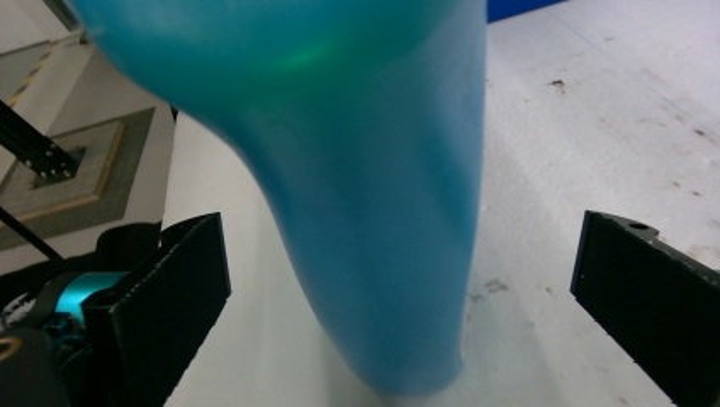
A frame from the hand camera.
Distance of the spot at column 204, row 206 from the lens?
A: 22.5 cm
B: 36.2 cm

A

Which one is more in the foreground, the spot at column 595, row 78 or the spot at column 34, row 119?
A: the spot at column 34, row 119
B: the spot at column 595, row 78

B

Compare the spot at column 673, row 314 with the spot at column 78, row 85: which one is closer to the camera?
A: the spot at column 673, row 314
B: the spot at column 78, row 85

A

